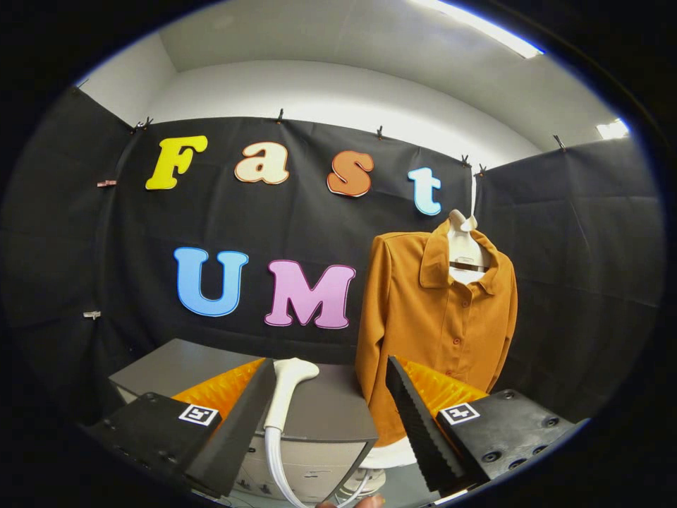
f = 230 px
lens-to-grey cabinet at 328,416 distance: 27.7 centimetres
pixel 412,169 depth: 94.0 centimetres
camera depth of pixel 478,188: 105.4 centimetres
